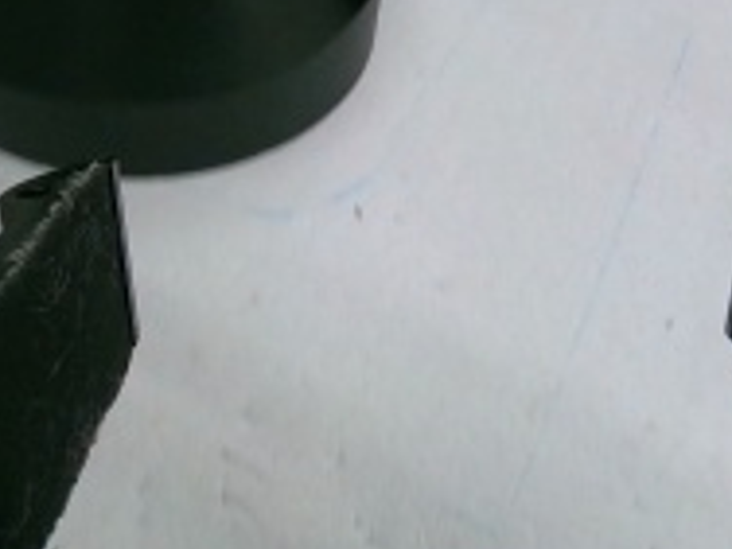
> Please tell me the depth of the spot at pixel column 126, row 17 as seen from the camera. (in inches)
Around 10.9in.
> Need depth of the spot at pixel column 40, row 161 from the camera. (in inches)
Roughly 9.4in.
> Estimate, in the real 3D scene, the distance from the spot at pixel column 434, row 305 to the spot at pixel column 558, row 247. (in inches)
Best guess: 1.7in.
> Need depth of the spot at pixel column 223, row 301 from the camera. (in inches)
It's 8.7in away.
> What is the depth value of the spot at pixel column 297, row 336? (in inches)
8.5in.
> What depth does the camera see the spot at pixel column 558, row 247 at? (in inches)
9.6in.
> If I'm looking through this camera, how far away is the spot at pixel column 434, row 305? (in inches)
It's roughly 8.9in from the lens.
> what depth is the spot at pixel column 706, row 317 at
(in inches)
9.2in.
